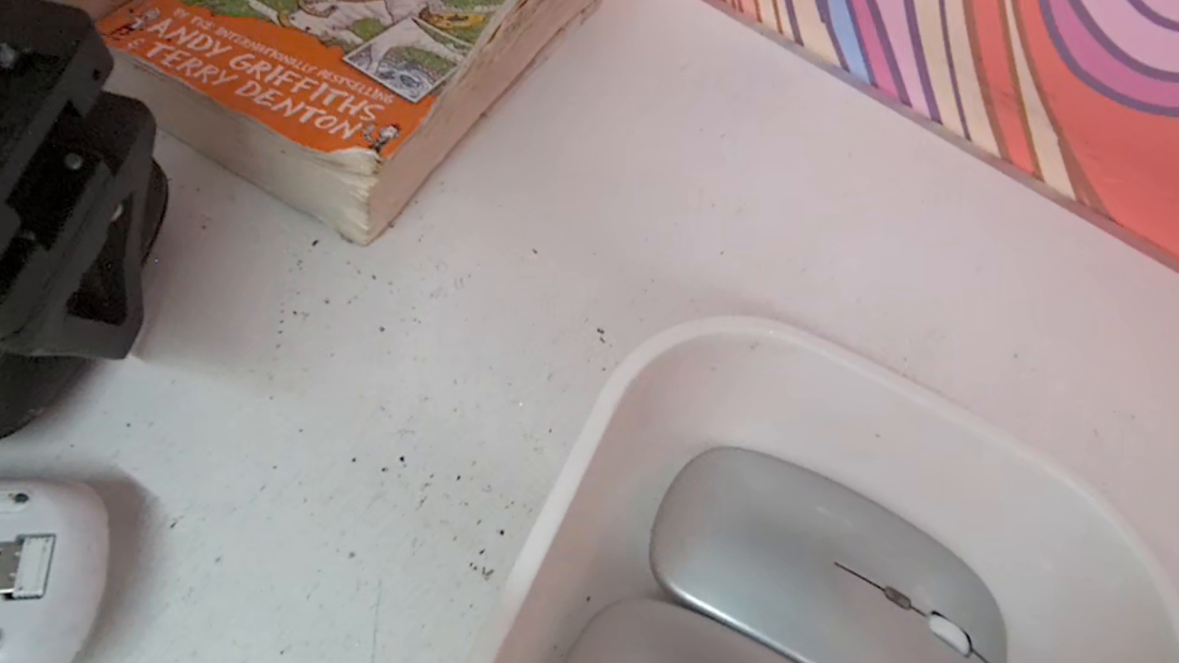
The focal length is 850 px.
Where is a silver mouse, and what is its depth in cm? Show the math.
Position in the image: (778, 552)
Edge pixels: (800, 662), (888, 509)
Span in the image = sqrt((888 - 800)**2 + (662 - 509)**2) = 177 px
Physical span ~ 5.7 cm
Distance from the camera = focal length * physical span / span in the image = 850 * 5.7 / 177 = 27.4 cm
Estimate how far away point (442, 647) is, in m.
0.242
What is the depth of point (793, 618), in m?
0.253
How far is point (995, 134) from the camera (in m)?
0.446
